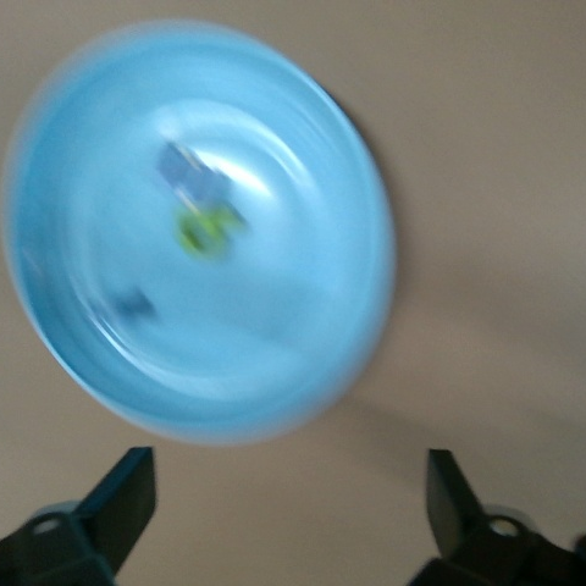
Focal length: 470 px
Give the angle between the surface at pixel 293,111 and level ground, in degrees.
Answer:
27 degrees
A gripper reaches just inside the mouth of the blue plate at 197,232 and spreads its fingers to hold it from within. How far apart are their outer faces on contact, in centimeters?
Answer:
19.0 cm
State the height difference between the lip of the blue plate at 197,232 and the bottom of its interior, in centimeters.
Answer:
1.7 cm
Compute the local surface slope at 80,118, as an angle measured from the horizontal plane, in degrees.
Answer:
25 degrees
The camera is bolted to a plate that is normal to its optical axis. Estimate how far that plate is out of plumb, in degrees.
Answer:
73 degrees
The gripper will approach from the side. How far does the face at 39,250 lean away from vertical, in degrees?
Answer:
58 degrees
